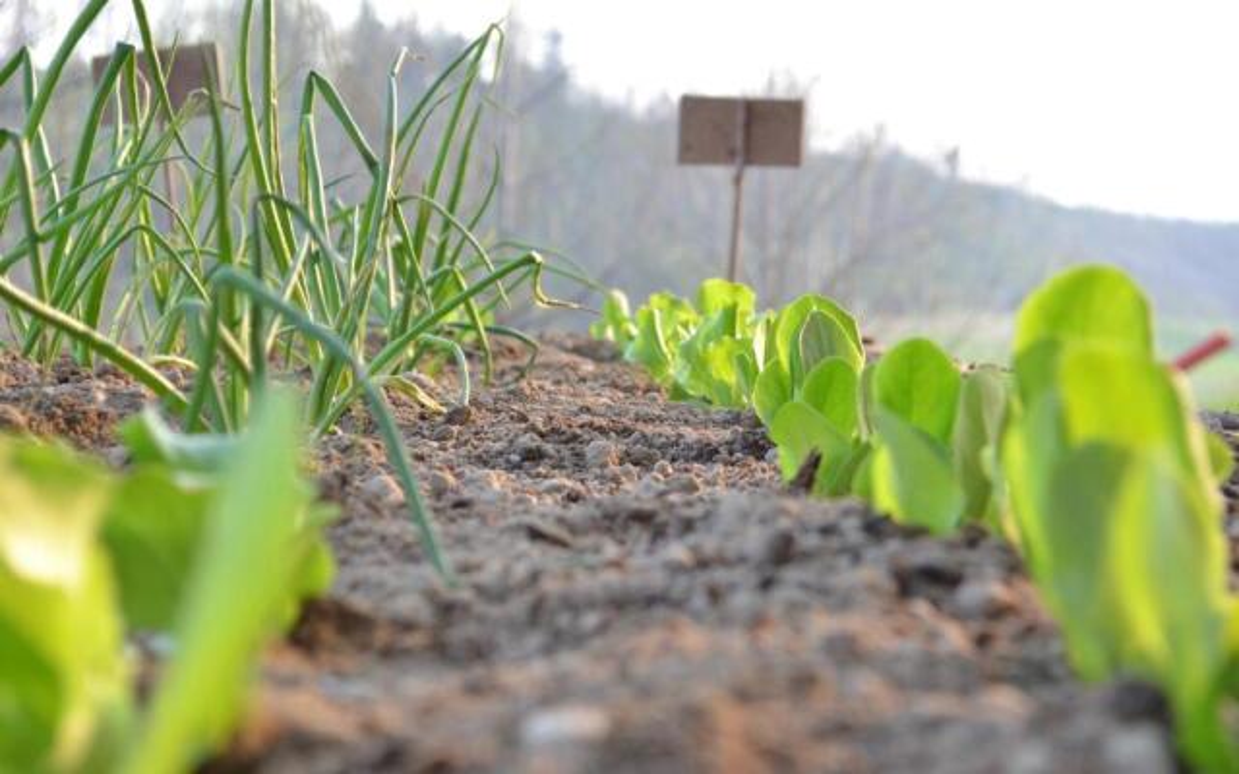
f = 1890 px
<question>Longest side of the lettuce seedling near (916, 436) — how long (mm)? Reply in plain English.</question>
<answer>About 87 millimetres, I think.</answer>
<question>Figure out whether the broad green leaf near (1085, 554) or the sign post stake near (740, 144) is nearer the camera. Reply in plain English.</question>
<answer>The broad green leaf is in front.</answer>
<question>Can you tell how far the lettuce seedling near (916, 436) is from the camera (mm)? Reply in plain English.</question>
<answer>Looks like 867 millimetres.</answer>
